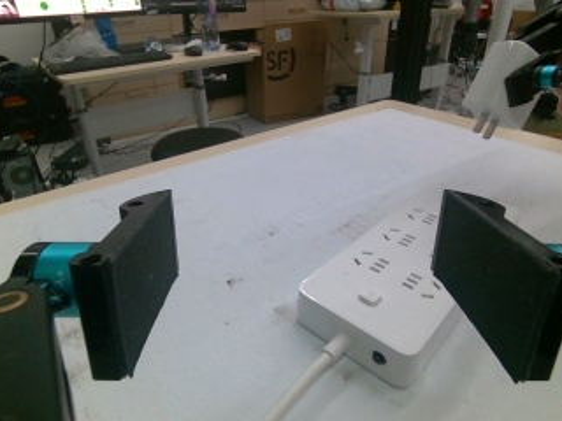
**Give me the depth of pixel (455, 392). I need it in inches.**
Around 8.9 in.

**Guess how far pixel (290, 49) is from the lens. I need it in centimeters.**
Around 261.6 cm.

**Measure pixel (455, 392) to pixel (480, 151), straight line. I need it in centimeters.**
Around 40.2 cm.

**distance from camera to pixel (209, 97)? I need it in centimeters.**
Around 267.8 cm.

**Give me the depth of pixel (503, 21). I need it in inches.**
Around 77.4 in.

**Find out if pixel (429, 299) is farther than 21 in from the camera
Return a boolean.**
False

